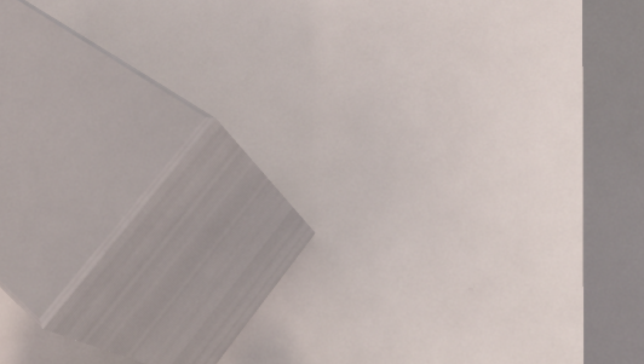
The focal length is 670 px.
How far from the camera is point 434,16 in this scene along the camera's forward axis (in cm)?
21.1

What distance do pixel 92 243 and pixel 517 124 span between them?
11.8 cm

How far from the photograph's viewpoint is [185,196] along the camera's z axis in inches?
5.47

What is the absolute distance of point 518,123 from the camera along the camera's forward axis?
18.7 cm

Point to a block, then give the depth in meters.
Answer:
(56,160), 0.141 meters

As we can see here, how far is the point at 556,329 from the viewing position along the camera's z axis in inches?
6.28

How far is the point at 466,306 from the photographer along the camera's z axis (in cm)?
16.9

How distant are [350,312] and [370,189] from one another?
0.04 metres

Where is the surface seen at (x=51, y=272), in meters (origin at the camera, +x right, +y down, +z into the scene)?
(-0.051, 0.017, 0.129)

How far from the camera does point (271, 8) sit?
0.23 meters

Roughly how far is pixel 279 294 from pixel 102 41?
126 mm

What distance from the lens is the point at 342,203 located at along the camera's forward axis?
19.2 centimetres

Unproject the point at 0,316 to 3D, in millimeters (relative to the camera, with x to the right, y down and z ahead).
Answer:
(-100, 43, 212)

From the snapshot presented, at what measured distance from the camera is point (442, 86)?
0.20 metres
